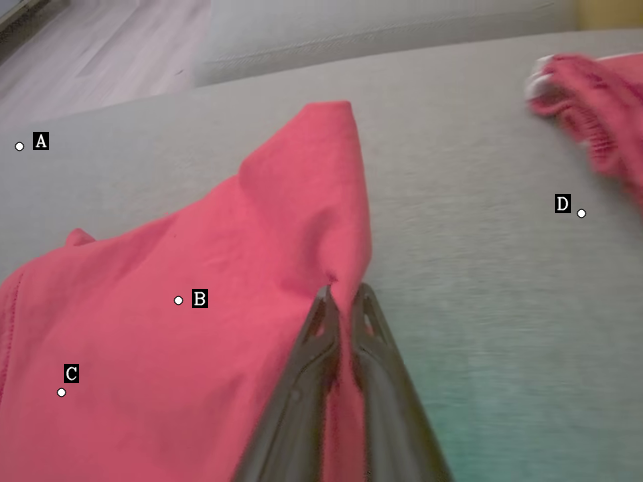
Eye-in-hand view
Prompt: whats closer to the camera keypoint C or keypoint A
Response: keypoint C

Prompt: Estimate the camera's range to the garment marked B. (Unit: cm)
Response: 15.8cm

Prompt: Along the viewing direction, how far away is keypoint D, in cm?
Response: 16.5cm

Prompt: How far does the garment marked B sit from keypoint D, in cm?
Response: 20.8cm

